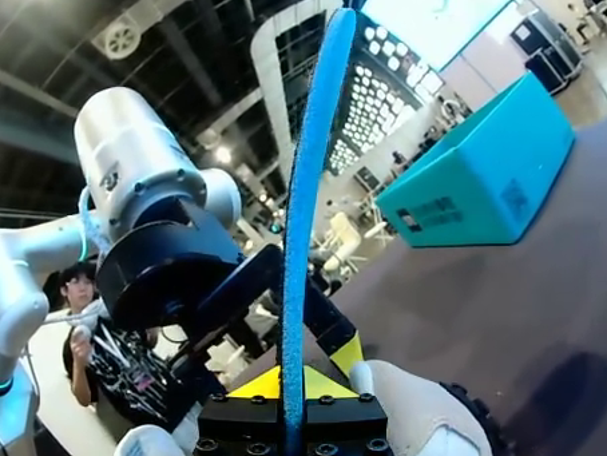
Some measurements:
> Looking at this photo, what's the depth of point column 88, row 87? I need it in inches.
It's roughly 140.2 inches from the lens.
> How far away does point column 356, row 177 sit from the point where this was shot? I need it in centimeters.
The camera is 690.0 centimeters from point column 356, row 177.
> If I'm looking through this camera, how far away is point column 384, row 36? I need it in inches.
Maybe 201.0 inches.
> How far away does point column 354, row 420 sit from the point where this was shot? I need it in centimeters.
Maybe 6.5 centimeters.
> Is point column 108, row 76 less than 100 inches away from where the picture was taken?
no
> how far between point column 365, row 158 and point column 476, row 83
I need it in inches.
Roughly 132.5 inches in a straight line.
